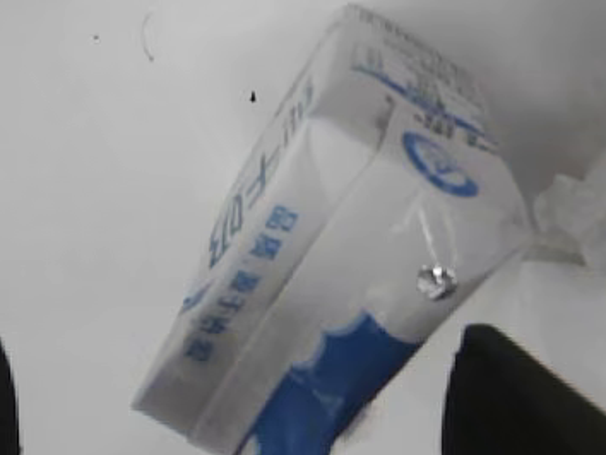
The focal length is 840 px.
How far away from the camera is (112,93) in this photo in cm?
23.1

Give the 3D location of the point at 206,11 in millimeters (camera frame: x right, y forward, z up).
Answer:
(-26, 220, 57)

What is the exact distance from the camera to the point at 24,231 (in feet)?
0.824

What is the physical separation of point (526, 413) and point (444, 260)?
0.032 m

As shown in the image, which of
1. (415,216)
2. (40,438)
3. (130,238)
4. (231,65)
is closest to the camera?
(415,216)

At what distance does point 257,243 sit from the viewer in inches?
5.10

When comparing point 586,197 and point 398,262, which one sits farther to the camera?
point 586,197

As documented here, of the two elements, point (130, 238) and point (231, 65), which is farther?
point (130, 238)

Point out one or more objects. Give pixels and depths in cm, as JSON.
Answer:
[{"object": "milk", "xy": [343, 252], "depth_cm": 12.7}]

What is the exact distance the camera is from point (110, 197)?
244mm

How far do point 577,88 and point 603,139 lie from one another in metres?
0.015

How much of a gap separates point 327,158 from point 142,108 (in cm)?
12.2

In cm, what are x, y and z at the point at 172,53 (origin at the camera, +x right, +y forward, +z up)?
(-3.5, 22.5, 4.7)

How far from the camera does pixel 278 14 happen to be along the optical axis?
8.61 inches

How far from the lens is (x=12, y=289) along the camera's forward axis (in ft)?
0.851

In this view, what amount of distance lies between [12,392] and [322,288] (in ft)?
0.158

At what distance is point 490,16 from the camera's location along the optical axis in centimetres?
21.3

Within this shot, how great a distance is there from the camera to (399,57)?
0.172 m
